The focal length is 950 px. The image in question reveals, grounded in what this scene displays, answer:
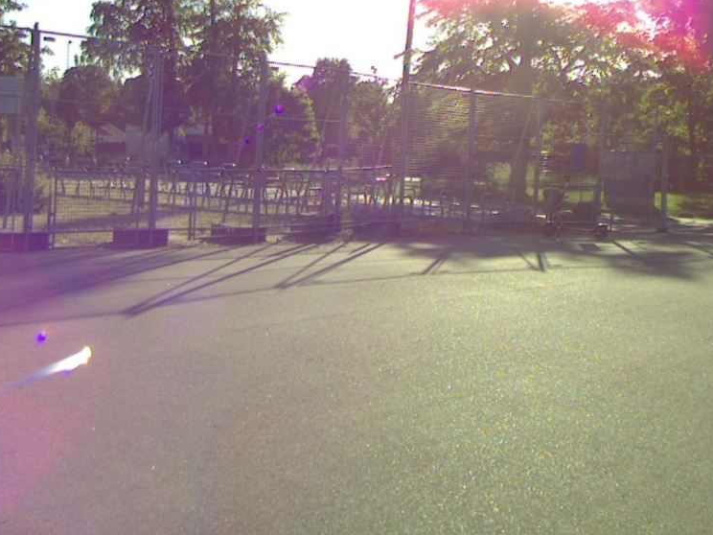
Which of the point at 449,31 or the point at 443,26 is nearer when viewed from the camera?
the point at 449,31

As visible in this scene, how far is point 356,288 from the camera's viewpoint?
9.20 metres

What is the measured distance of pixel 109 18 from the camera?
6822cm

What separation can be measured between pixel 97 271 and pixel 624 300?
5.11 meters

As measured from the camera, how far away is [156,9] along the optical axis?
228ft

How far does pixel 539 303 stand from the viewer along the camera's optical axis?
911cm

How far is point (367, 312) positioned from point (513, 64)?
123ft

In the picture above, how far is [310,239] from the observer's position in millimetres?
14911

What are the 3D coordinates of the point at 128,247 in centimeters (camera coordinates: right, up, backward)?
(-296, 23, -1213)

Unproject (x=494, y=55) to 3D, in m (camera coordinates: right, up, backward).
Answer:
(6.01, 9.13, -43.16)

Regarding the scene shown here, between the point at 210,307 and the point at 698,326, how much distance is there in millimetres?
4014

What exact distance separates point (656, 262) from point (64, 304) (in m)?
8.70

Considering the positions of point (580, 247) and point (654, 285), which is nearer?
point (654, 285)

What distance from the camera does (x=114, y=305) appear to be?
293 inches

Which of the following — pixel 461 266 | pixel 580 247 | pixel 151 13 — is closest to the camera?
pixel 461 266

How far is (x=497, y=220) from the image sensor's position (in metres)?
20.9

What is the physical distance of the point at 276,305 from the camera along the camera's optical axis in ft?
26.0

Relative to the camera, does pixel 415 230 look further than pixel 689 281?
Yes

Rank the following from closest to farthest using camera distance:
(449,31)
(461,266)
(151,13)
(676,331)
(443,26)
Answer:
1. (676,331)
2. (461,266)
3. (449,31)
4. (443,26)
5. (151,13)

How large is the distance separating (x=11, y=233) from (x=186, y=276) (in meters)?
3.35

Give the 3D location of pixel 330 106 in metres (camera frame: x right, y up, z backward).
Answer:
(-0.45, 2.57, -15.80)

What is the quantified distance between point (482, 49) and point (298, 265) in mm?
34279

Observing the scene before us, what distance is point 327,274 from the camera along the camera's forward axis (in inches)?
398
